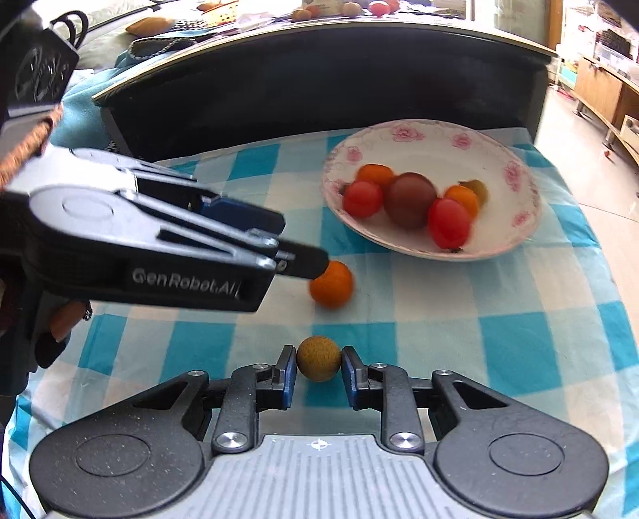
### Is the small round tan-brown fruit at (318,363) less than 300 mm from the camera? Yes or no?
yes

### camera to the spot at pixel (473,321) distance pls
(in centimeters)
It's roughly 17.7 cm from the lens.

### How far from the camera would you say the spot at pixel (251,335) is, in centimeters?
Approximately 20.0 cm.

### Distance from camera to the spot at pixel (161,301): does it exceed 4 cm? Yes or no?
yes

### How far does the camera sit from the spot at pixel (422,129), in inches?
10.3 in from the camera.

